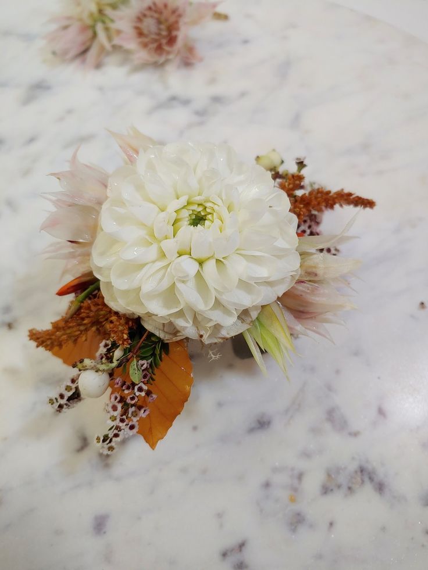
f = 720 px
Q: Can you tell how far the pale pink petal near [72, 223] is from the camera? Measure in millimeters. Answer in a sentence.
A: The pale pink petal near [72, 223] appears at a camera distance of 308 millimeters.
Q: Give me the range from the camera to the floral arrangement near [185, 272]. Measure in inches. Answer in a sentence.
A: The distance between the lens and the floral arrangement near [185, 272] is 10.8 inches.
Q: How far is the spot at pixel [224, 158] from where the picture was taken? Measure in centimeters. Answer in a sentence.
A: Seen from the camera, the spot at pixel [224, 158] lies at a depth of 29.8 centimeters.
